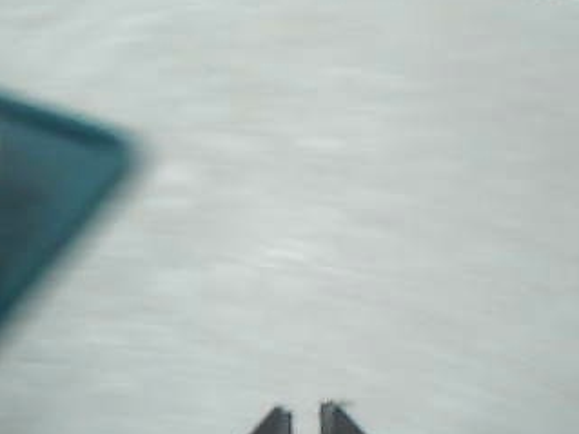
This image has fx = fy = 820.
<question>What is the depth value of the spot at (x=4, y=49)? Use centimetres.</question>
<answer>51.2 cm.</answer>
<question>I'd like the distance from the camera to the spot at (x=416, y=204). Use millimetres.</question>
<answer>453 mm.</answer>
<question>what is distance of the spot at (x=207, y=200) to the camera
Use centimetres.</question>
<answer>43.3 cm.</answer>
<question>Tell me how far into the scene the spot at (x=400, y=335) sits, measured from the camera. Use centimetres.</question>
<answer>38.2 cm.</answer>
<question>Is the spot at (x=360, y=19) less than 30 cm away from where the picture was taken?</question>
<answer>No.</answer>
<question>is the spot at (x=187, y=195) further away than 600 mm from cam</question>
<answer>No.</answer>
